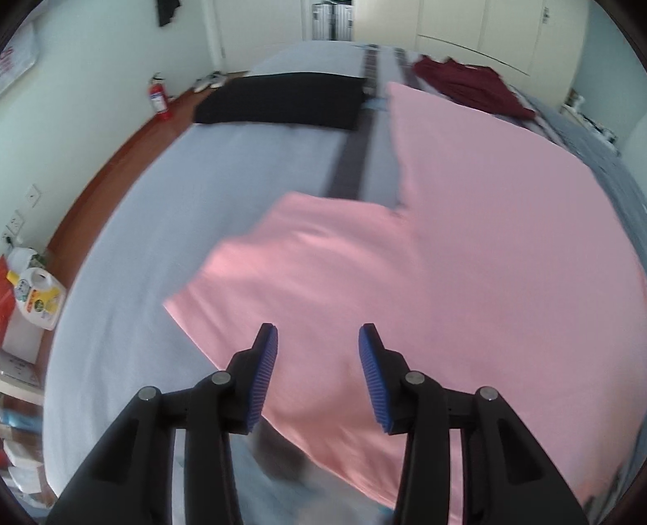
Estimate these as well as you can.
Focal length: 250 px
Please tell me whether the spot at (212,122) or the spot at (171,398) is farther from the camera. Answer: The spot at (212,122).
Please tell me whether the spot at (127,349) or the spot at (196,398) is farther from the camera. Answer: The spot at (127,349).
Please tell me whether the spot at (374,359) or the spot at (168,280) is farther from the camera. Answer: The spot at (168,280).
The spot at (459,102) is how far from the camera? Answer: 0.423 m.
